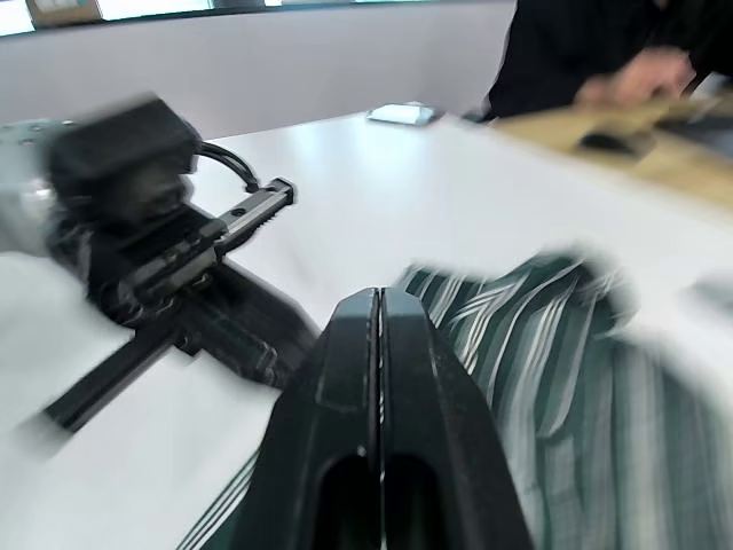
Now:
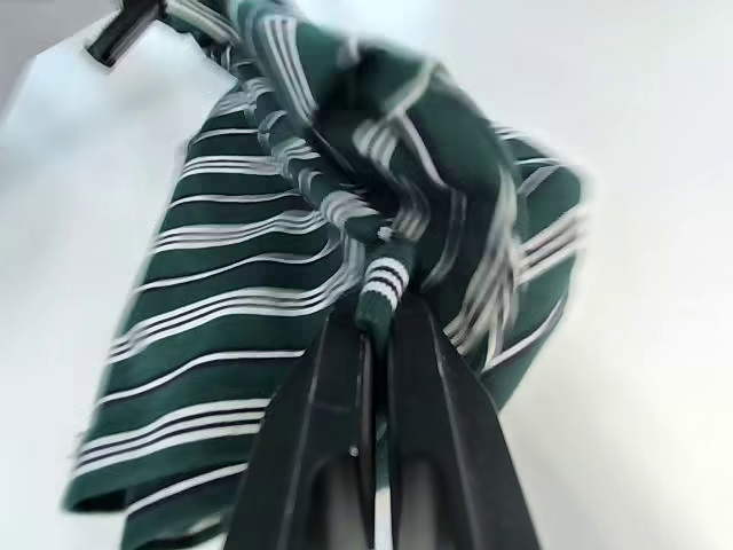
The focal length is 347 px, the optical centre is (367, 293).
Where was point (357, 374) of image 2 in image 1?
on the gripper
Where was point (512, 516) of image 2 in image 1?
on the gripper
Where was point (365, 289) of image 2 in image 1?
moved
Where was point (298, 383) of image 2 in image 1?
on the gripper
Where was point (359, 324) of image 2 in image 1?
on the gripper
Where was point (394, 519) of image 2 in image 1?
on the gripper
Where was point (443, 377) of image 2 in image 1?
on the gripper
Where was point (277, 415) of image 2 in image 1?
on the gripper
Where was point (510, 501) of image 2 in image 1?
on the gripper
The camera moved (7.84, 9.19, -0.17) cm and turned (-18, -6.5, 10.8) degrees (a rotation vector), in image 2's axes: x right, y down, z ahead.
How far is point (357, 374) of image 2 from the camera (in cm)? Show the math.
Match in image 1: it moves with the camera, so can't triangulate
Depth ~ 6.1 cm
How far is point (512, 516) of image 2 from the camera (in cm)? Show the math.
Match in image 1: it moves with the camera, so can't triangulate
Depth ~ 4.9 cm
